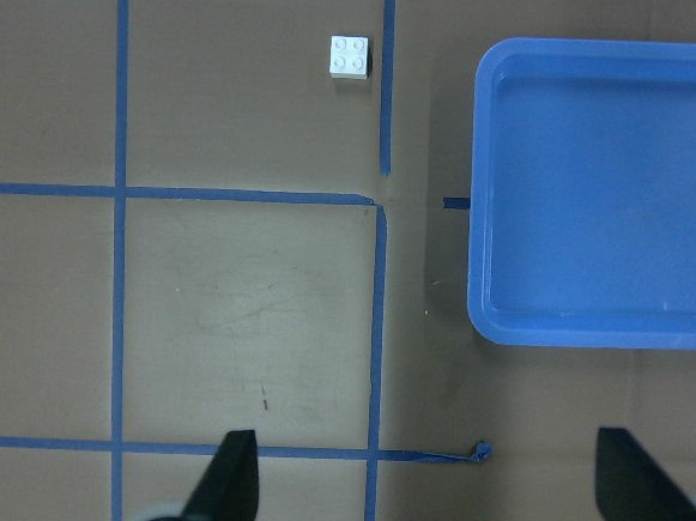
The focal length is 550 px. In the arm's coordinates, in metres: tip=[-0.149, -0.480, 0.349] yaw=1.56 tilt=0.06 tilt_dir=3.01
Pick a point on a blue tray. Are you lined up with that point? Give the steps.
Blue tray: pixel (618, 188)
Spot straight below the gripper: (397, 278)
Error right in the picture ≈ 0.204 m
Error up in the picture ≈ 0.081 m
Picture right, in the arm's axes = (cos(yaw), sin(yaw)) = (cos(1.56), sin(1.56)) = (0.011, 1.000)
Picture up, in the arm's axes = (-sin(yaw), cos(yaw)) = (-1.000, 0.011)
Move = error right × picture right + error up × picture up = 0.204 × (0.011, 1.000) + 0.081 × (-1.000, 0.011) = (-0.079, 0.205) m
Goal = tip + move = (-0.149, -0.480) + (-0.079, 0.205) = (-0.228, -0.275) m
Distance to move = √((-0.079)² + 0.205²) = 0.220 m
Lined up (within 0.02 m)? 0.220 ≥ 0.02, so no
